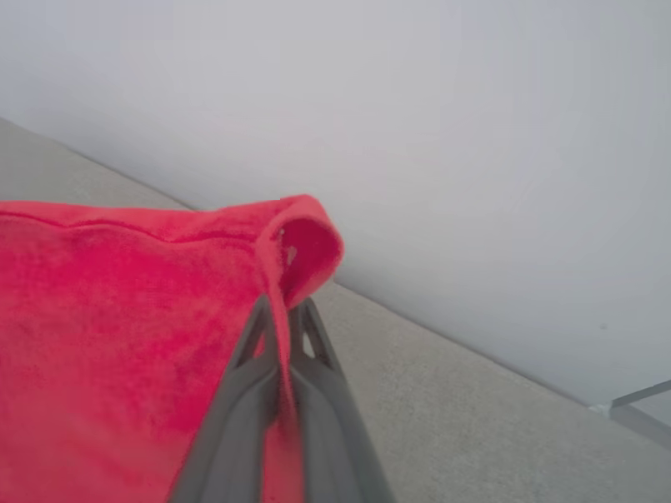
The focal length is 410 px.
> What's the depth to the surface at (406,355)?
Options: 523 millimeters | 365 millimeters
365 millimeters
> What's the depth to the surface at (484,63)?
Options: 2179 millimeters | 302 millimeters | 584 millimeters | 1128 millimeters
302 millimeters
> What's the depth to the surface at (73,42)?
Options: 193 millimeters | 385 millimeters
385 millimeters
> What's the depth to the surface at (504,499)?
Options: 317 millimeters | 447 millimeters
317 millimeters
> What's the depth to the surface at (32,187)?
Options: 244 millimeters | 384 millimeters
384 millimeters
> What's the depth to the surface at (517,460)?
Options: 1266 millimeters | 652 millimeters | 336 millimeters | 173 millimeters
336 millimeters
